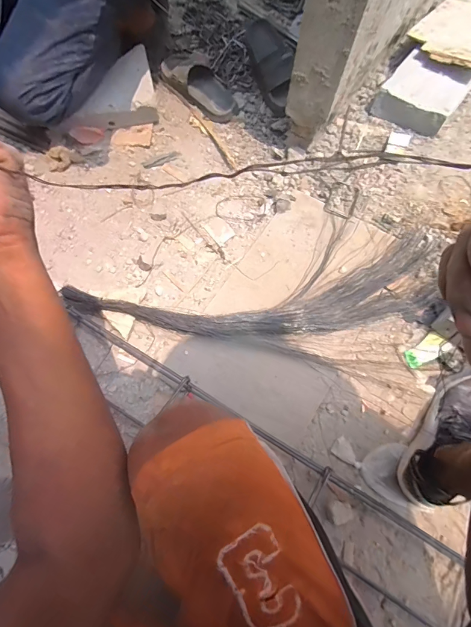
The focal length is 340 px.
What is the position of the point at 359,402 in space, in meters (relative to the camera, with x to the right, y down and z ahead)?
(0.257, 0.183, 0.702)

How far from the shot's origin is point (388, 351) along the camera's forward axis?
737 mm

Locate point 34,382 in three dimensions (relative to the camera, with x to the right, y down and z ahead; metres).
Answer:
(-0.150, 0.052, 0.254)

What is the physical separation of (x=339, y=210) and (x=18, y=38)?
2.544 ft

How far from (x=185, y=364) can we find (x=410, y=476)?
472 millimetres

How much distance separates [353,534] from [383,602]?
0.343 feet

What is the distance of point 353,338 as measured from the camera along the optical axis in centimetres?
74.0

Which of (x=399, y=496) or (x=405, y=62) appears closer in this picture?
(x=399, y=496)

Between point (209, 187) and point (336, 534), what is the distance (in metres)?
0.823

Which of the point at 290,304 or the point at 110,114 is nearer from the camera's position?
the point at 290,304

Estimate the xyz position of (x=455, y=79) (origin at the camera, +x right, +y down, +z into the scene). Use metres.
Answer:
(0.591, -0.630, 0.916)

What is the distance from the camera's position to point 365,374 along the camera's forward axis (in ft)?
2.361

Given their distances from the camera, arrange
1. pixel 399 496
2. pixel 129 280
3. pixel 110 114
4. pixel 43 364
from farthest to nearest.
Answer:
pixel 110 114, pixel 129 280, pixel 399 496, pixel 43 364

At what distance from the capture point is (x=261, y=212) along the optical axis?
2.871ft

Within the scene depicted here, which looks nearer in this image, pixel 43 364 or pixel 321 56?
pixel 43 364

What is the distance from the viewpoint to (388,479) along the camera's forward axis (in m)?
0.645

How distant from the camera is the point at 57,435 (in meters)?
0.255

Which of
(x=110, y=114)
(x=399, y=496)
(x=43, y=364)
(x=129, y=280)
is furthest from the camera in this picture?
(x=110, y=114)

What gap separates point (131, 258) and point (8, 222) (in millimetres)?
579

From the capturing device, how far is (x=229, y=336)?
724 millimetres

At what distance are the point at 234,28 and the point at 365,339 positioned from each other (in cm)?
100.5

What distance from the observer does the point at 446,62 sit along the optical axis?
90.4 cm

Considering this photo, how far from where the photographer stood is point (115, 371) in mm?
701
